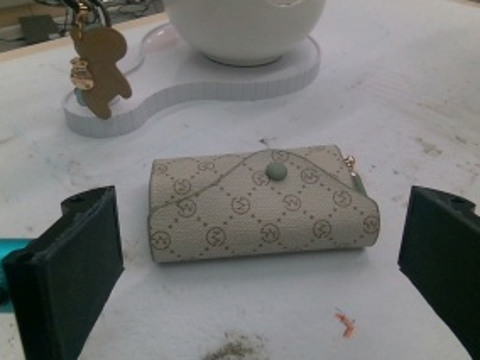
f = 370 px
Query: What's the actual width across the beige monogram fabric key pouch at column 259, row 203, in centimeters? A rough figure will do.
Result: 5 cm
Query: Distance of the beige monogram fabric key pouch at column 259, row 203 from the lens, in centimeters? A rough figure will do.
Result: 17 cm
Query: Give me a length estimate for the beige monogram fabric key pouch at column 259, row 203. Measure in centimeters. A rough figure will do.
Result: 10 cm
